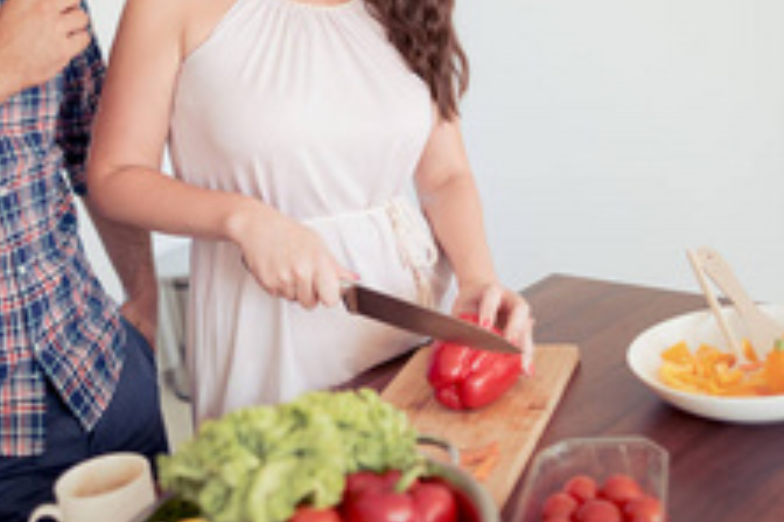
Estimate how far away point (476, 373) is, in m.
1.308
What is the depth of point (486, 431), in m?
1.288
